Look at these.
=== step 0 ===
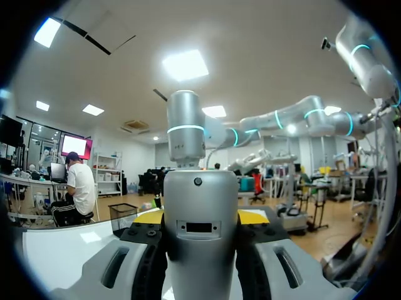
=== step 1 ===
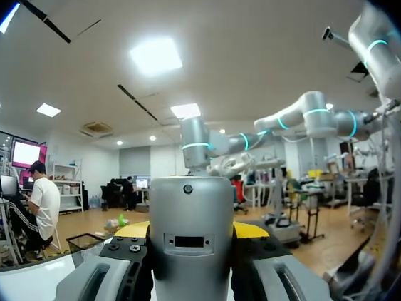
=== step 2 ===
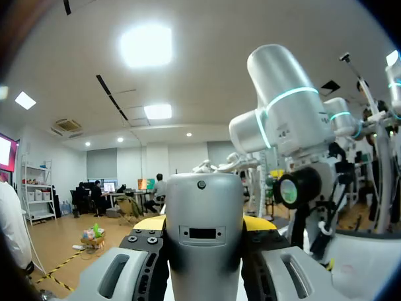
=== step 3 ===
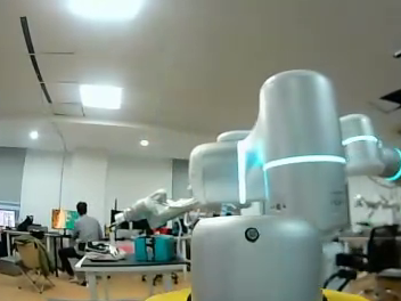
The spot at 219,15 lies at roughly 1.86 metres from the camera.
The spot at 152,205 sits 1.62 metres from the camera.
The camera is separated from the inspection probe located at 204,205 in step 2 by 0.07 metres.
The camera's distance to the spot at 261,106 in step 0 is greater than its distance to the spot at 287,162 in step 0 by 1.22 metres.
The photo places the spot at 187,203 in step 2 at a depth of 0.07 metres.
